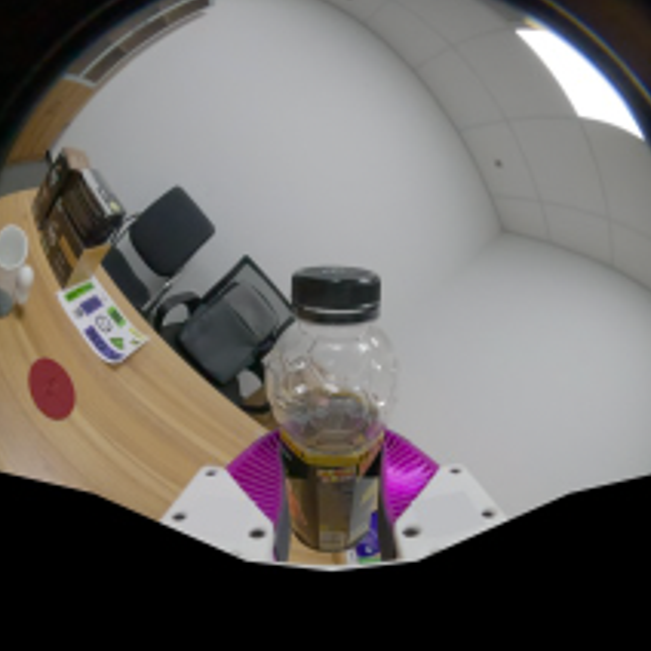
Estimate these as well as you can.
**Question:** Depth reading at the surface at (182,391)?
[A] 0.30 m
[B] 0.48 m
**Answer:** [B]

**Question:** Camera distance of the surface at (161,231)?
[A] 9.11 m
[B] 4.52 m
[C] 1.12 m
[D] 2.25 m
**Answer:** [C]

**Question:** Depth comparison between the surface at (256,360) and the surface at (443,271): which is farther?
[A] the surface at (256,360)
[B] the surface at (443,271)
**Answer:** [B]

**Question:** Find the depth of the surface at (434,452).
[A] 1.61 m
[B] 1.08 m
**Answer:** [B]

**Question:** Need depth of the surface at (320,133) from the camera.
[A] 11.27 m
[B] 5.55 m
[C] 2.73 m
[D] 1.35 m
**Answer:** [D]

